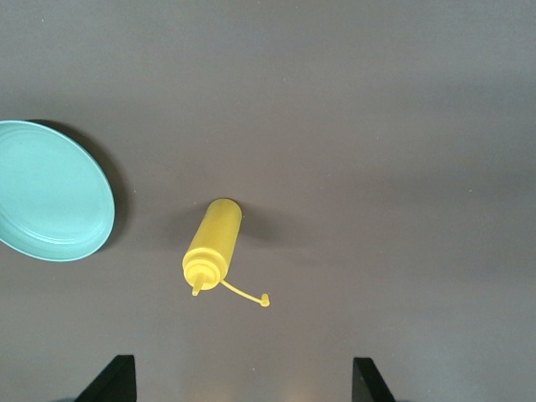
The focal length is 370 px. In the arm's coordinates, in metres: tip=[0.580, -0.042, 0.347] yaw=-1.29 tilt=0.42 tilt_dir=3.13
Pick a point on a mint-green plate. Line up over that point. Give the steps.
Mint-green plate: at (36, 190)
Spot straight below the gripper: (292, 152)
Gap right in the picture: about -0.326 m
Gap up in the picture: about -0.053 m
Picture right, in the arm's axes = (cos(yaw), sin(yaw)) = (cos(-1.29), sin(-1.29)) = (0.277, -0.961)
Picture up, in the arm's axes = (-sin(yaw), cos(yaw)) = (0.961, 0.277)
Move = gap right * picture right + gap up * picture up = -0.326 * (0.277, -0.961) + (-0.053) * (0.961, 0.277) = (-0.141, 0.299) m
Goal = tip + move = (0.580, -0.042) + (-0.141, 0.299) = (0.439, 0.257) m
Length of the move = sqrt((-0.141)^2 + 0.299^2) = 0.331 m
Lined up to begin with (within 0.02 m)? 0.331 >= 0.02, so no
